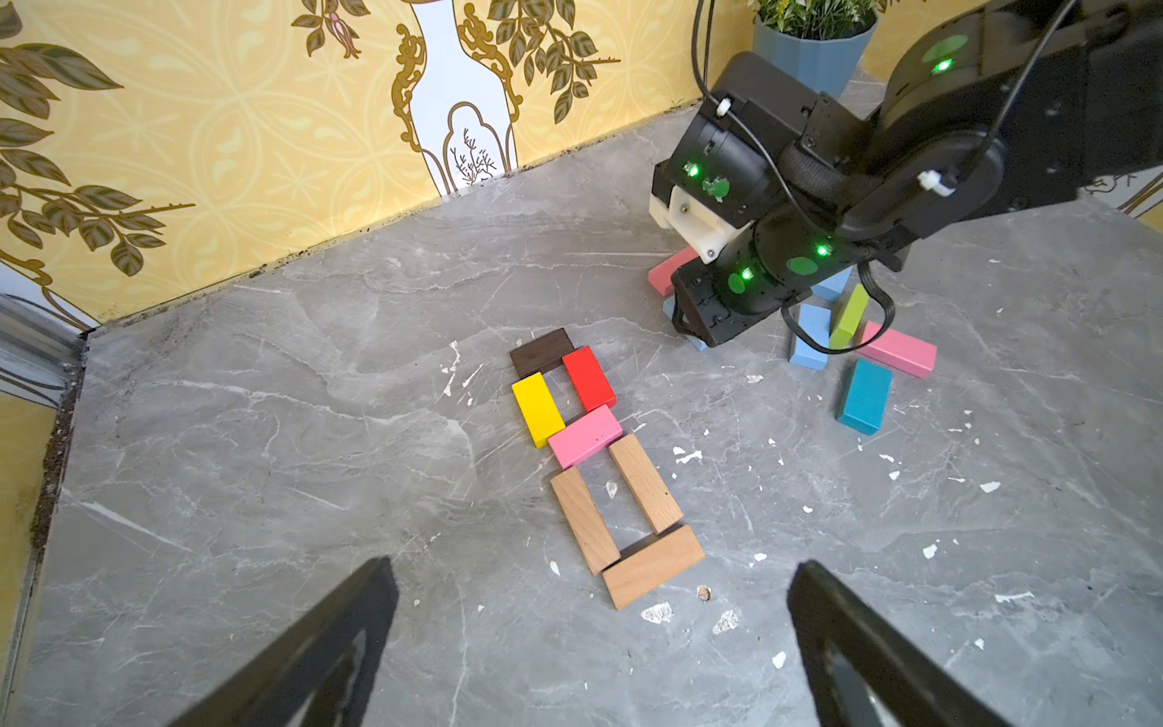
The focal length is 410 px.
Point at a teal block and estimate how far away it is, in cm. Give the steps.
Location: (865, 396)
Edges: (855, 429), (871, 362)
Span in pixels = sqrt((871 - 855)^2 + (429 - 362)^2) = 69 px
True span ≈ 6.3 cm
Depth = focal length * true span / span in pixels = 410 * 6.3 / 69 = 37.4 cm
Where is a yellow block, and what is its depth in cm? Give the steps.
Location: (536, 409)
Edges: (524, 379), (551, 436)
Span in pixels = sqrt((551 - 524)^2 + (436 - 379)^2) = 63 px
True span ≈ 5.7 cm
Depth = focal length * true span / span in pixels = 410 * 5.7 / 63 = 37.1 cm
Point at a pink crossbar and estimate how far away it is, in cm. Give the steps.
Location: (584, 435)
Edges: (555, 456), (615, 418)
Span in pixels = sqrt((615 - 555)^2 + (456 - 418)^2) = 71 px
True span ≈ 6.0 cm
Depth = focal length * true span / span in pixels = 410 * 6.0 / 71 = 34.6 cm
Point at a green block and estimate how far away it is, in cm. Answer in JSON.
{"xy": [848, 317], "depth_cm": 37.6}
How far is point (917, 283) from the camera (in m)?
0.425
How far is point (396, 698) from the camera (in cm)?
27.9
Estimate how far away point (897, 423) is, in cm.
35.1
